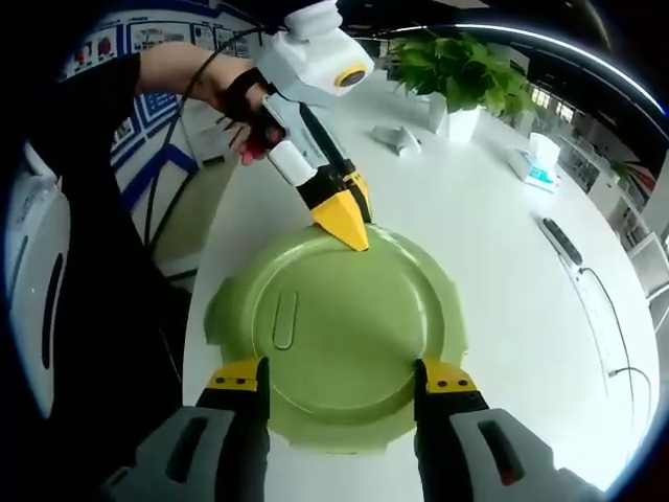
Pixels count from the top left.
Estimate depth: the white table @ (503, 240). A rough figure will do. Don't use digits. Two hundred seventy-eight millimetres
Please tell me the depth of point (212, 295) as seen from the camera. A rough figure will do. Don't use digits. Two hundred twenty millimetres
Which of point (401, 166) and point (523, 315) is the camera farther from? Point (401, 166)
